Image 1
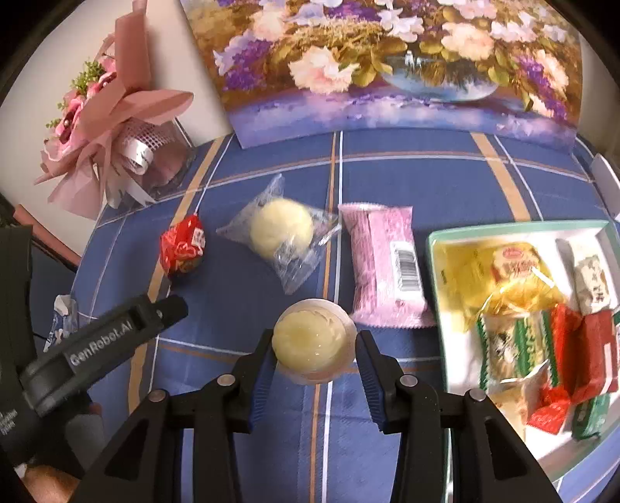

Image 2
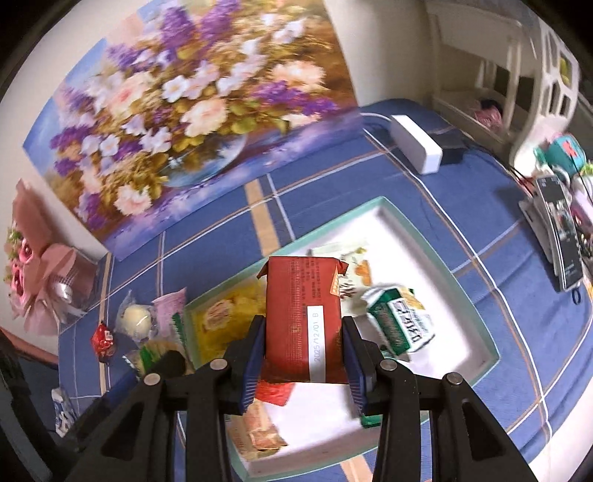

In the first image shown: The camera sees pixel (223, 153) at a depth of 34.9 cm.
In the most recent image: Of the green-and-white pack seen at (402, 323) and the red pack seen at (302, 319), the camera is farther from the green-and-white pack.
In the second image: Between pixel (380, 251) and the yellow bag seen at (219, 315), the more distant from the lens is pixel (380, 251).
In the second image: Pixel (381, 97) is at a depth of 40.2 cm.
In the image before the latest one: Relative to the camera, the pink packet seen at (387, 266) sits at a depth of 15.8 cm.
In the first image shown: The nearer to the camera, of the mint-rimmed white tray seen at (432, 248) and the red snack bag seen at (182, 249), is the mint-rimmed white tray.
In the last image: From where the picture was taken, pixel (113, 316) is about 34.4 cm away.
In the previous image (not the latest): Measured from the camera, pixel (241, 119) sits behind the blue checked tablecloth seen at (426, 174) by 6.4 cm.
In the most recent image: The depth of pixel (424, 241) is 21.6 cm.
